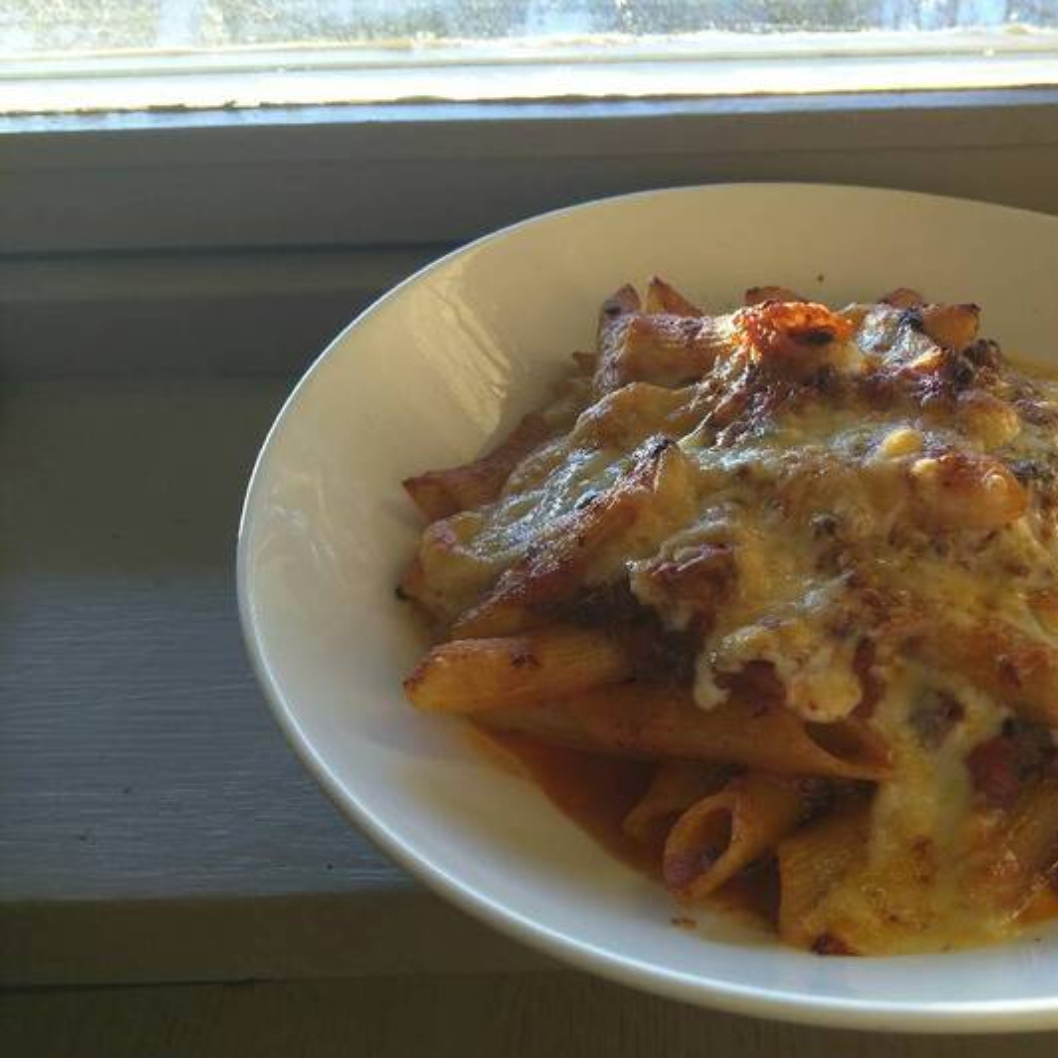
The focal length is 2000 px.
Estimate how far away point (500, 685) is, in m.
0.257
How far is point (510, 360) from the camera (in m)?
0.316
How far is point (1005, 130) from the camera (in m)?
0.345
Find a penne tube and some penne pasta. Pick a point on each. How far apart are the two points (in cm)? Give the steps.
Penne tube: pixel (699, 732), depth ≈ 25.5 cm
Penne pasta: pixel (876, 619), depth ≈ 25.0 cm
Difference across the image ≈ 2.7 cm
Depth difference = 25.5 − 25.0 = 0.5 cm
Straight-line distance = √(difference across the image² + depth difference²) = √(2.7² + 0.5²) = 2.7 cm
